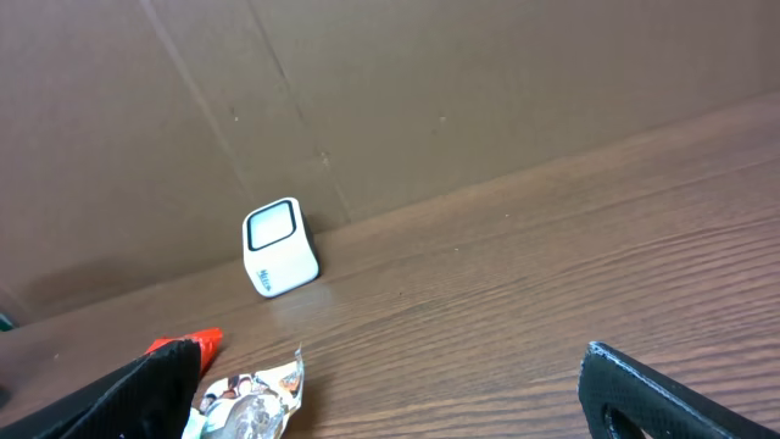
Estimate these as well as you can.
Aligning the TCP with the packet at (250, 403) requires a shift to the left.
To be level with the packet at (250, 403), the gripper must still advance 16.2 cm.
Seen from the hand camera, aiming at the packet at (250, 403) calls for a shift down.
